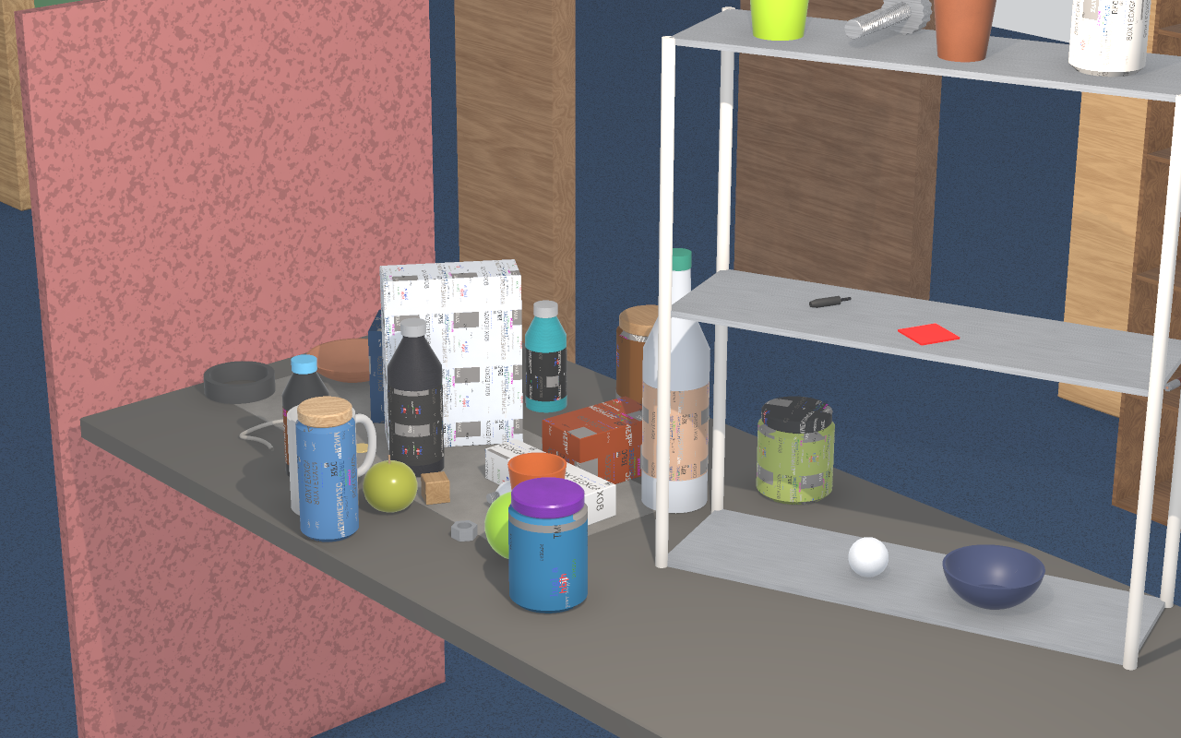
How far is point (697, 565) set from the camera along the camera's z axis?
2.530 meters

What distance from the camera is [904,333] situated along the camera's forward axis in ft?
7.769

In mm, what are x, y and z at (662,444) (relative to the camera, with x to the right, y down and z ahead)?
(77, 80, 2488)

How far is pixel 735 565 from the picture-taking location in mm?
2532

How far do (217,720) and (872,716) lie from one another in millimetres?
1317

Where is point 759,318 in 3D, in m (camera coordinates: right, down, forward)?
(0.175, -0.052, 2.415)

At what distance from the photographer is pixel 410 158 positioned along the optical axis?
10.624 ft

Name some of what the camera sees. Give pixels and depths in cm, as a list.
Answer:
- bottle [415,401]: 273.0 cm

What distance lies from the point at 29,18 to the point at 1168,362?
1.391 m

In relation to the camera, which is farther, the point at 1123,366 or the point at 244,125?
the point at 244,125

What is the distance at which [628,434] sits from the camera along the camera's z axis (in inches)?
107.67

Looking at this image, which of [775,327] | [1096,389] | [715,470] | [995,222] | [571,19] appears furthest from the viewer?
[995,222]

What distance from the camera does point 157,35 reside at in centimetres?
291.1

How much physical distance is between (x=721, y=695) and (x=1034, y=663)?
0.323 meters

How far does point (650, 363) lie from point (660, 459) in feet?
0.532

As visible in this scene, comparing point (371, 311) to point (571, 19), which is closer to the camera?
point (371, 311)

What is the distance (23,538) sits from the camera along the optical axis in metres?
4.038

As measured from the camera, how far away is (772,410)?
2688mm
